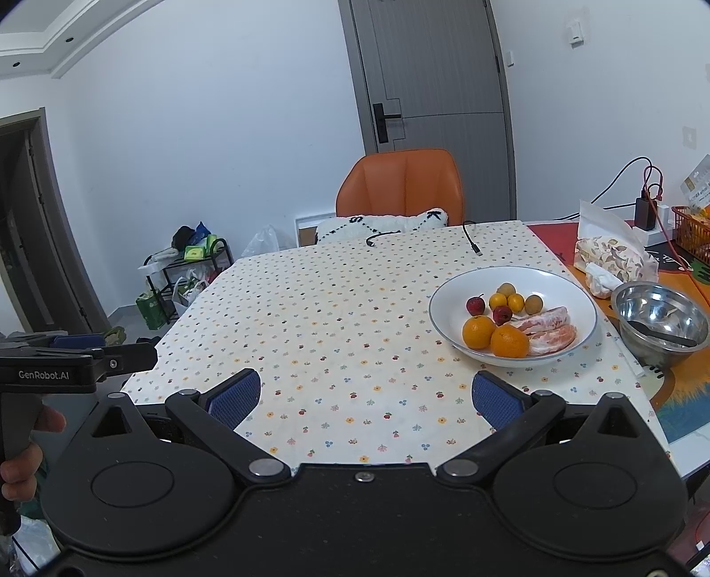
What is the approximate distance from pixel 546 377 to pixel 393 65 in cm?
185.4

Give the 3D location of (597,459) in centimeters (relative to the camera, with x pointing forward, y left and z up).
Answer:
(5.0, -4.8, -3.4)

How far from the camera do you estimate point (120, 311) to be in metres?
2.408

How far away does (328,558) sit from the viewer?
0.117ft

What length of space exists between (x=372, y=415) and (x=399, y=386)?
0.151ft

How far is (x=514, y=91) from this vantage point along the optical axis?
4.844ft

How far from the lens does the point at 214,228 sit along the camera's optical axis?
6.732 feet

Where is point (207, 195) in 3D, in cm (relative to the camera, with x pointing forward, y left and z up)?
(194.4, 103.3, 63.9)

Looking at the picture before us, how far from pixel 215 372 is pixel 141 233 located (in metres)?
2.303

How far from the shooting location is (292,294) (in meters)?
0.583

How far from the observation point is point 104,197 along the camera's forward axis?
1925 mm

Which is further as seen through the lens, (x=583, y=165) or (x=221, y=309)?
(x=583, y=165)

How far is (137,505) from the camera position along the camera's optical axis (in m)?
0.037

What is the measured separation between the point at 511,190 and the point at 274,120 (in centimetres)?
150.4

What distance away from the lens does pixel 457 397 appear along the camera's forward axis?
1.025 ft

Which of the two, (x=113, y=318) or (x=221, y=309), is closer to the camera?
(x=221, y=309)

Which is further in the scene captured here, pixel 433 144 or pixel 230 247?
pixel 230 247

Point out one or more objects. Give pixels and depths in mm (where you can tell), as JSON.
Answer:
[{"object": "orange chair", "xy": [399, 182], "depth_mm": 1154}, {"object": "white bowl", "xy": [448, 294], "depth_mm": 430}, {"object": "flowered tablecloth", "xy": [337, 320], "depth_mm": 480}, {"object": "steel bowl", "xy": [661, 321]}]
